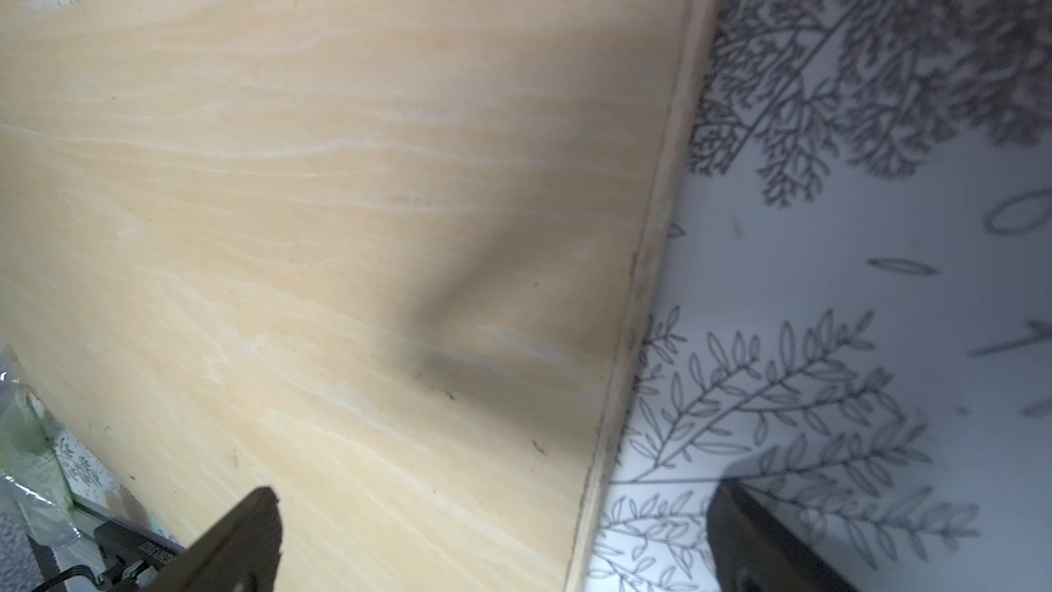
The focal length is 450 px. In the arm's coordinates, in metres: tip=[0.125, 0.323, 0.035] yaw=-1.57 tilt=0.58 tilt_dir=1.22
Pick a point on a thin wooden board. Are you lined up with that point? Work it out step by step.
Thin wooden board: pixel (319, 90)
Going straight down, the gripper lands at: (540, 444)
Offset right in the image ≈ -0.064 m
Offset up in the image ≈ 0.080 m
Image right, in the arm's axes = (cos(yaw), sin(yaw)) = (cos(-1.57), sin(-1.57)) = (0.001, -1.000)
Image up, in the arm's axes = (-sin(yaw), cos(yaw)) = (1.000, 0.001)
Move = offset right · image right + offset up · image up = -0.064 · (0.001, -1.000) + 0.080 · (1.000, 0.001) = (0.080, 0.064) m
New position = tip + move = (0.125, 0.323) + (0.080, 0.064) = (0.205, 0.387) m
Length of the move = √(0.080² + 0.064²) = 0.102 m
Lined up (within 0.02 m)? 0.102 ≥ 0.02, so no
